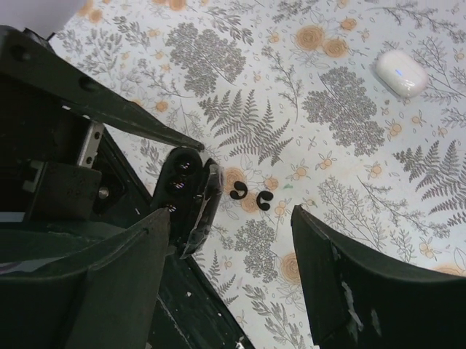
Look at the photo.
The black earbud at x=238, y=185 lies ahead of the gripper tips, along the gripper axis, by 167 millimetres.
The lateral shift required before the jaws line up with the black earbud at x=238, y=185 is 8 millimetres to the right.
